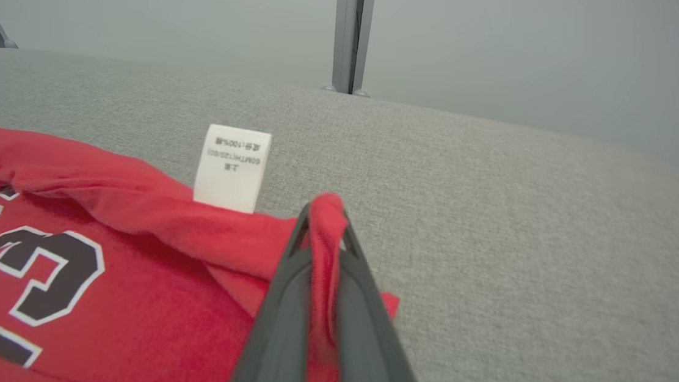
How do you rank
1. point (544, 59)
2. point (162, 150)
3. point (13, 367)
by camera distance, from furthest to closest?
1. point (544, 59)
2. point (162, 150)
3. point (13, 367)

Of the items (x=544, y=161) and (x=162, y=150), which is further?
(x=544, y=161)

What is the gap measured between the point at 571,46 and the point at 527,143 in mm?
345

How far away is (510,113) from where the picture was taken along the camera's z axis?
59.2 centimetres

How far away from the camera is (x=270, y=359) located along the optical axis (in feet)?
0.18

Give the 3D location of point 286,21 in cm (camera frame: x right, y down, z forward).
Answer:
(-10.4, -33.5, 58.3)

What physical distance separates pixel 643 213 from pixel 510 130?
0.13 m

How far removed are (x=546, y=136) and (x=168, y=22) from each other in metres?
0.75

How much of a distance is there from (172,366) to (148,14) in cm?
79.5

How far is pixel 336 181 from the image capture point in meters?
0.21

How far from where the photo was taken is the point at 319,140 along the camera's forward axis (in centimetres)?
25.1

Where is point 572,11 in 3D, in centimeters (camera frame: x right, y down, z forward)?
(36.5, -28.1, 46.8)

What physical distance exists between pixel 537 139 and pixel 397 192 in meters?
0.19

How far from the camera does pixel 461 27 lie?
522 mm

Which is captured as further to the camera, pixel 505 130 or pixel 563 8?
pixel 563 8

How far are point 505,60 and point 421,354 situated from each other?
56.8 cm

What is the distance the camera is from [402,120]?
0.30m

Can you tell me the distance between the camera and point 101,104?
10.71 inches

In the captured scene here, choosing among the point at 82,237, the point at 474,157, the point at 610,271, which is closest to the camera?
the point at 82,237

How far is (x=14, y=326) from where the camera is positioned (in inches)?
4.57

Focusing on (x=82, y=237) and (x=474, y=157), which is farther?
(x=474, y=157)

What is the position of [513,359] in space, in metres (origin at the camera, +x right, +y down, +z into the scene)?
(0.079, 0.077, 0.135)

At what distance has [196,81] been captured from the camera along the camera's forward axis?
13.42 inches
